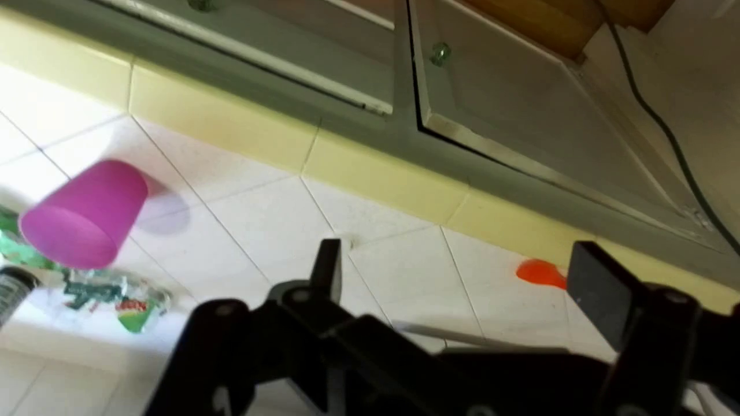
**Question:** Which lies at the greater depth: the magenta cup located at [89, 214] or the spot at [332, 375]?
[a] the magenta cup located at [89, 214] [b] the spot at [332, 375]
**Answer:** a

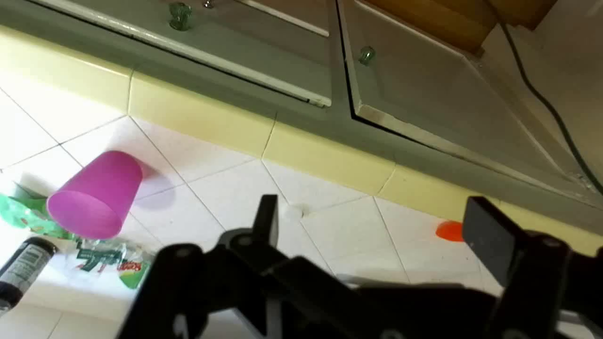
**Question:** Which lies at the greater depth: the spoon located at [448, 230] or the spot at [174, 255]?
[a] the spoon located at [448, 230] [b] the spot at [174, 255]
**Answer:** a

